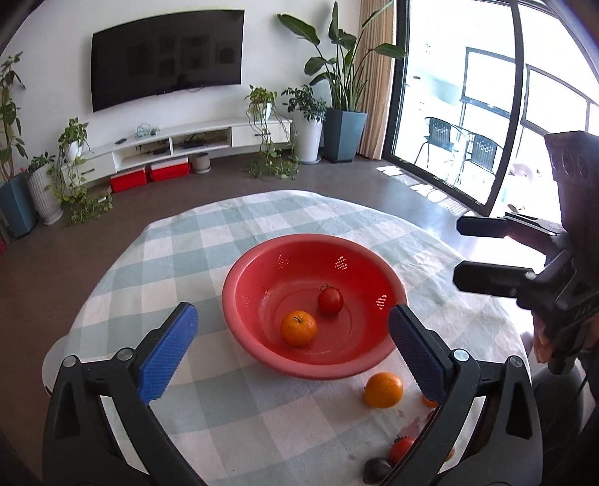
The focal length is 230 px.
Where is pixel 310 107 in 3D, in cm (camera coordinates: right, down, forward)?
(15.9, -117.1, 180.8)

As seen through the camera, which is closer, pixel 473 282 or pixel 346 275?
pixel 473 282

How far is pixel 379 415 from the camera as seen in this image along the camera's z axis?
170mm

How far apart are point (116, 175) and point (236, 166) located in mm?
1106

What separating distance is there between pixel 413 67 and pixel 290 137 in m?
2.058

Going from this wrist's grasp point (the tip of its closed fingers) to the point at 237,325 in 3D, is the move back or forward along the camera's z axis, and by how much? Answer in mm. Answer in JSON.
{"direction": "forward", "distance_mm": 63}

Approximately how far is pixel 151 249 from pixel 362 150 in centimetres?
258.5

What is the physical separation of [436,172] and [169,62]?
9.405 feet

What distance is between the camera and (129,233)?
45.60 inches

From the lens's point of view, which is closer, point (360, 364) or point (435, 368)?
point (435, 368)

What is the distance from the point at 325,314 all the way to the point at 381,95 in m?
2.549

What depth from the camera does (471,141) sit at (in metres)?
1.665

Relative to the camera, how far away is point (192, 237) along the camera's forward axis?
0.383m

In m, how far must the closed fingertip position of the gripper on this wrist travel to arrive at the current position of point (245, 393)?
0.140

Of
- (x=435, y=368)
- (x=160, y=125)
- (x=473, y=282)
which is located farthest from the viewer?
(x=160, y=125)

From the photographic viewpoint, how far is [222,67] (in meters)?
1.519

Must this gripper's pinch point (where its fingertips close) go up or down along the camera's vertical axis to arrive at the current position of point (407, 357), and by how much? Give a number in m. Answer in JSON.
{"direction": "down", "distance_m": 0.017}

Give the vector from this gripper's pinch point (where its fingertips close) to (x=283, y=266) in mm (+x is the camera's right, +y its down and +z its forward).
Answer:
(-11, 1, 174)

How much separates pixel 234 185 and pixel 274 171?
35.5cm

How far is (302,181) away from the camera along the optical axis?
5.863ft

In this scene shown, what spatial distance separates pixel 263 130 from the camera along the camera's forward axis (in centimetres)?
172.8

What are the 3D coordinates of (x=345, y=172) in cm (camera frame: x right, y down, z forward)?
(49.0, -61.8, 203.3)

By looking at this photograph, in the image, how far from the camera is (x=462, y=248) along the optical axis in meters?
1.220

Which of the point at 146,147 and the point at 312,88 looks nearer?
the point at 146,147

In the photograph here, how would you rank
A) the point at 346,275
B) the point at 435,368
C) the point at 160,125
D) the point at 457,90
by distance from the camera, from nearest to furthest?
the point at 435,368, the point at 346,275, the point at 160,125, the point at 457,90

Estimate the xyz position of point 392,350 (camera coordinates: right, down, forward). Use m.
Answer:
(0.091, 0.100, 0.177)

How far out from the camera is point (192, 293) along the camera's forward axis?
28.7 cm
